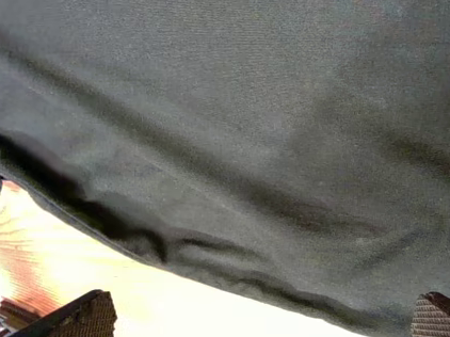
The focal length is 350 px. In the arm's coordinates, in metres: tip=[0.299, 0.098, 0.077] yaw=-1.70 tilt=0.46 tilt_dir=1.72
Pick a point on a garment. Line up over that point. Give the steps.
Garment: at (326, 150)
Where the gripper would land: (344, 170)
Offset right in the image ~ -0.009 m
Offset up in the image ~ 0.009 m
Image right, in the arm's axes = (cos(yaw), sin(yaw)) = (cos(-1.70), sin(-1.70)) = (-0.129, -0.992)
Image up, in the arm's axes = (-sin(yaw), cos(yaw)) = (0.992, -0.129)
Move = offset right * image right + offset up * image up = -0.009 * (-0.129, -0.992) + 0.009 * (0.992, -0.129) = (0.010, 0.008) m
New position = tip + move = (0.299, 0.098) + (0.010, 0.008) = (0.309, 0.106) m
Distance to move = sqrt(0.010**2 + 0.008**2) = 0.013 m
Lined up before the move (within 0.02 m)? 0.013 < 0.02, so yes
